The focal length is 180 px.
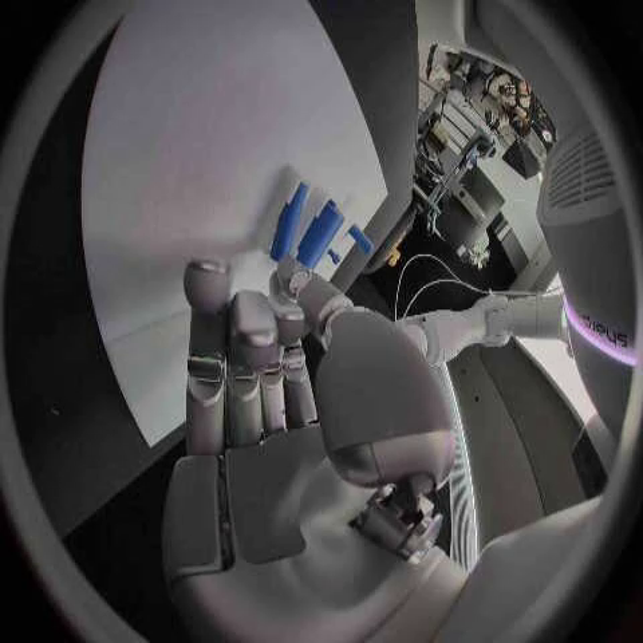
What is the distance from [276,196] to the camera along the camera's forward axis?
0.395 feet

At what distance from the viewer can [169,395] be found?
159 mm

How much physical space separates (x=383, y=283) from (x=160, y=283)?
3.338 m

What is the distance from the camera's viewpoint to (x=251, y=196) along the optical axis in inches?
4.06

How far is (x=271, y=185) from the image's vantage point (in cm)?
11.0

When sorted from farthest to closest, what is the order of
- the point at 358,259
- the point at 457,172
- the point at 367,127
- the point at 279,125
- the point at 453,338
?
the point at 457,172 > the point at 358,259 > the point at 453,338 > the point at 367,127 > the point at 279,125

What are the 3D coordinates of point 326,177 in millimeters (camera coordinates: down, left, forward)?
(-107, -8, 147)

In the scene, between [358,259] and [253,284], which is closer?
[253,284]

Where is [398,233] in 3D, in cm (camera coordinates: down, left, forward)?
(-58.8, -67.7, 135.5)

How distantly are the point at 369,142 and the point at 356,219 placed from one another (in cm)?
12.6

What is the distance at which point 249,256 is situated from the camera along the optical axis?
0.471ft

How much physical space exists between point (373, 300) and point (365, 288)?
19.9cm

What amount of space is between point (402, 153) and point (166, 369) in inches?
16.02

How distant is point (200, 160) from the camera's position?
6.2 centimetres

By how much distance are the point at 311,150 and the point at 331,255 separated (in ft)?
0.485

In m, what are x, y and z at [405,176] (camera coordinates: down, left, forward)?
(-0.267, -0.200, 0.334)

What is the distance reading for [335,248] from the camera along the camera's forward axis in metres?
0.285

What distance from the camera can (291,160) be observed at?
0.105m

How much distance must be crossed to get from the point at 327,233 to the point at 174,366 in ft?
0.593

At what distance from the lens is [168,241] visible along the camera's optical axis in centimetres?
7.5

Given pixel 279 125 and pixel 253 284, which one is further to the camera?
pixel 253 284

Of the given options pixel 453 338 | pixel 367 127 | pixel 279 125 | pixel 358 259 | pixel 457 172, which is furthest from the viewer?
pixel 457 172

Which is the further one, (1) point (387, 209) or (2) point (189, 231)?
(1) point (387, 209)
